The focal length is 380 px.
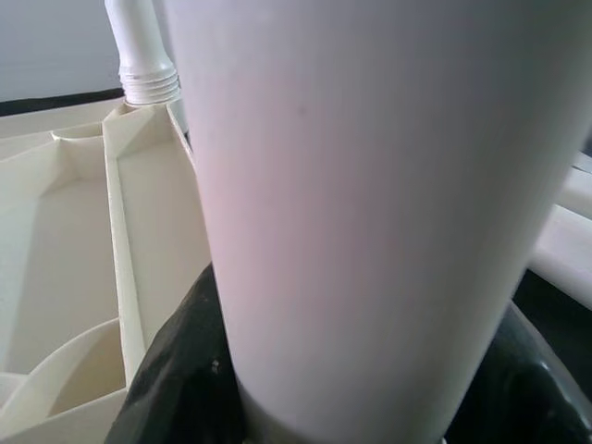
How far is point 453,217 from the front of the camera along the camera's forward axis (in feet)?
0.156

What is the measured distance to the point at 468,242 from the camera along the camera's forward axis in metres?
0.050

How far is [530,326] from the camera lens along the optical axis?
0.208 ft

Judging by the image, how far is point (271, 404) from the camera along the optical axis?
57mm

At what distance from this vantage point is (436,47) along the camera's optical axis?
0.127 ft

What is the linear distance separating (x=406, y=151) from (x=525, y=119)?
0.014 metres

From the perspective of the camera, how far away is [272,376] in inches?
2.17

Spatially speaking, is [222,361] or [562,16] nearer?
[562,16]

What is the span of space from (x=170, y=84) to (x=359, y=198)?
12.09 inches

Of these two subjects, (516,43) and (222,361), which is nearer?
(516,43)

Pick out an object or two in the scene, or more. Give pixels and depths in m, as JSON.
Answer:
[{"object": "leg", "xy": [352, 186], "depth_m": 0.046}]

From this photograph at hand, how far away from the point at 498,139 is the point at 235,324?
4.3 centimetres

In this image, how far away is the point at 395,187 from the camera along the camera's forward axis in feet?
0.150

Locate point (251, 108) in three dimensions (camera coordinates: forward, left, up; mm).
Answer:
(45, 6, 13)

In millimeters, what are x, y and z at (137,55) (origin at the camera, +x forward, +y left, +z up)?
(281, 121, 123)

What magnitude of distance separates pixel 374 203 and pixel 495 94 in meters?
0.018

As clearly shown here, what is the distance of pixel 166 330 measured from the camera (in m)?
0.063
